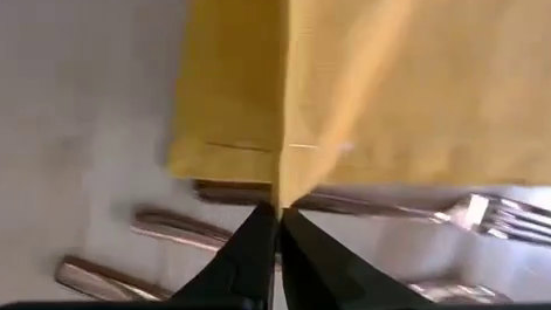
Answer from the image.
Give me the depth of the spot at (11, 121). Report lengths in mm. About 138mm from the camera.
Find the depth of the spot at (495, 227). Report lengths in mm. Somewhere near 201mm.
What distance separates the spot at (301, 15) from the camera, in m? Somewhere near 0.140m.
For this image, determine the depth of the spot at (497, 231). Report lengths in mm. Approximately 202mm.
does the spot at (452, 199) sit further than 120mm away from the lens yep
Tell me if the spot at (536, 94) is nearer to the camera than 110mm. nope
